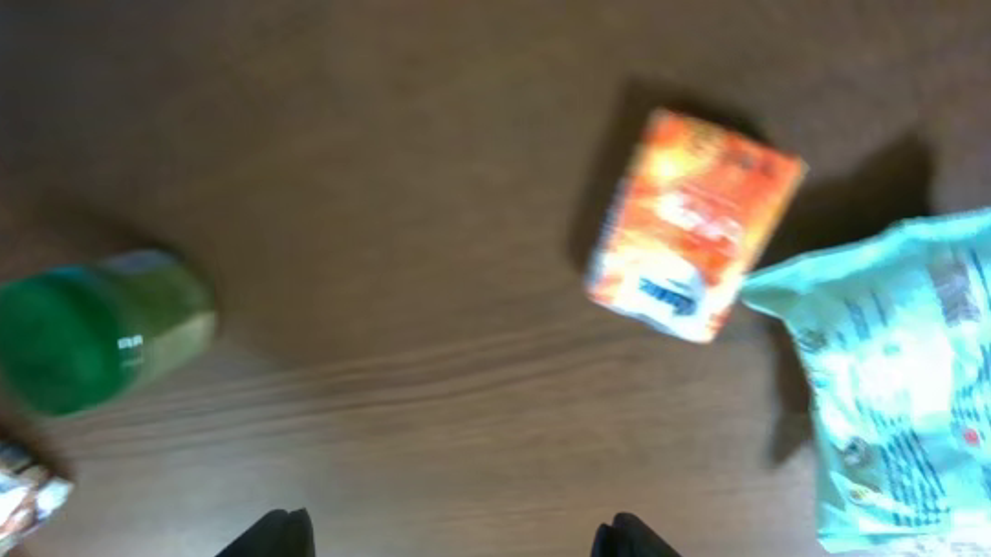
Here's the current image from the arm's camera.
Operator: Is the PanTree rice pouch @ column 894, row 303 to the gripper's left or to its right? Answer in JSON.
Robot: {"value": "right"}
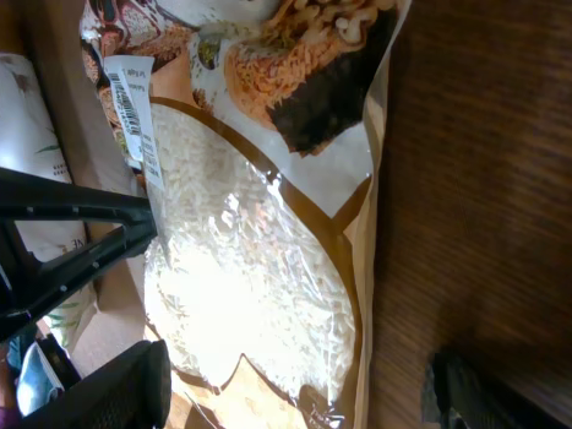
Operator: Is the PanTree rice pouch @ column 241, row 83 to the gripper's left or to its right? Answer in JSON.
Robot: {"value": "left"}
